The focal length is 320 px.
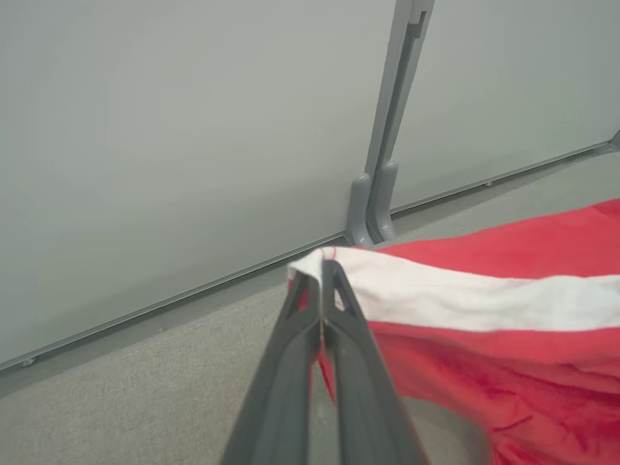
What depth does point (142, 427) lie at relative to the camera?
0.793ft

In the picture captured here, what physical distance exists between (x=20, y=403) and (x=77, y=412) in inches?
2.17

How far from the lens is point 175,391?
26.0 cm

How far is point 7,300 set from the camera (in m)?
0.424

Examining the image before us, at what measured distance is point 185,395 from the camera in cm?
25.8

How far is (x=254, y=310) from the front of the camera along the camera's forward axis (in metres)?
0.310

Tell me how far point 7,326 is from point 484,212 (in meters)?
0.693

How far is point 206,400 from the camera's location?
254 millimetres

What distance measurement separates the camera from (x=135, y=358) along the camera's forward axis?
280mm

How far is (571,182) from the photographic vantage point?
450mm

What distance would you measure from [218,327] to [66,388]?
13.3cm

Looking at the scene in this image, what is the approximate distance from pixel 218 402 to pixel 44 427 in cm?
13.9

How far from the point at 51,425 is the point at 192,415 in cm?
11.3

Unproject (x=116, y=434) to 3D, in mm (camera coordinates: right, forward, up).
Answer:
(-150, 239, -157)

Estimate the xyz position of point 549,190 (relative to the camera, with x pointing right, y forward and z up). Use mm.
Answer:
(349, 437, 62)

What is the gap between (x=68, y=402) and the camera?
25.7 cm

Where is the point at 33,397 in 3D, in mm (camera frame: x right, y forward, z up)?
(-233, 260, -139)
